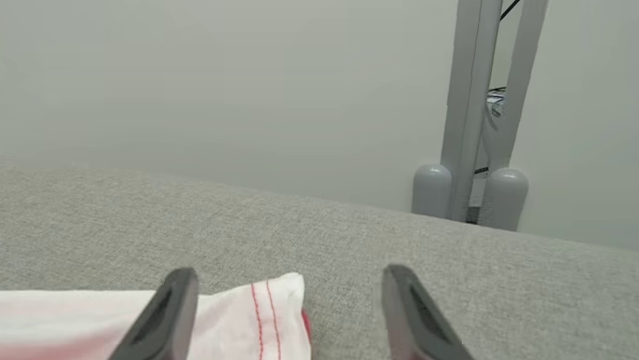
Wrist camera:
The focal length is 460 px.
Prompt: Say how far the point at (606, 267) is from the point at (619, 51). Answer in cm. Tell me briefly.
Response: roughly 26.4 cm

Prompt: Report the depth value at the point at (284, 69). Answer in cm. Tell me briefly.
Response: 48.3 cm or so.

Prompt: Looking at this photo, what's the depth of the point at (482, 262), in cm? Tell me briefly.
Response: About 19.7 cm.

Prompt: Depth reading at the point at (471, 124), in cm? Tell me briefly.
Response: Around 45.8 cm.

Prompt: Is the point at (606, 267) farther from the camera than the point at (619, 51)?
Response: no

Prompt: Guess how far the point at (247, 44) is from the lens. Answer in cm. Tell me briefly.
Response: Depth: 47.5 cm.

